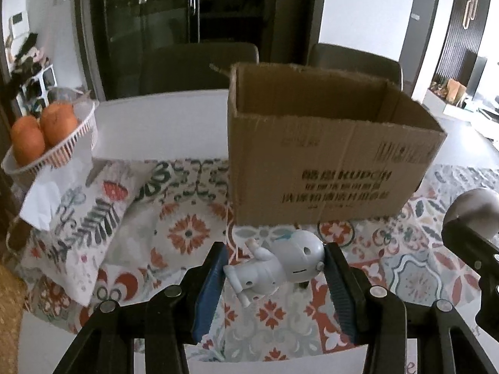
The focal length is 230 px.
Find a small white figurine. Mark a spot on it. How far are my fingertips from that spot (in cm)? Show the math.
Where the fingertips would meet: at (274, 250), depth: about 13.1 cm
Small white figurine: at (295, 257), depth: about 10.2 cm
Ahead = object depth - fingertip depth = 10.2 - 13.1 = -2.9 cm
Right of the fingertips: about 0.9 cm
Down from the fingertips: about -0.4 cm
Straight-line distance = sqrt(ahead^2 + right^2 + down^2) = sqrt((-2.9)^2 + 0.9^2 + (-0.4)^2) = 3.1 cm
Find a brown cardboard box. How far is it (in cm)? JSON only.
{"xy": [323, 144], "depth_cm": 19.5}
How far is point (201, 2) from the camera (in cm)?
104.7
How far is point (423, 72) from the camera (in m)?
2.196
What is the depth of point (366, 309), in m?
0.067
